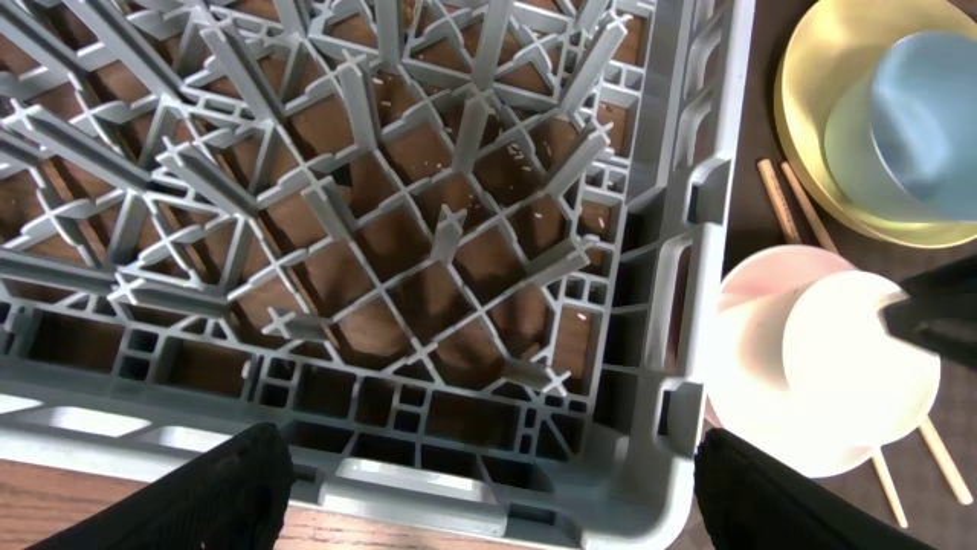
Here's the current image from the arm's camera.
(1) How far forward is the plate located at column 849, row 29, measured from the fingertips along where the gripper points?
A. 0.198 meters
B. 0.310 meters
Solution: B.
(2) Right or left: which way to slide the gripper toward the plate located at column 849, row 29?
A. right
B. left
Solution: A.
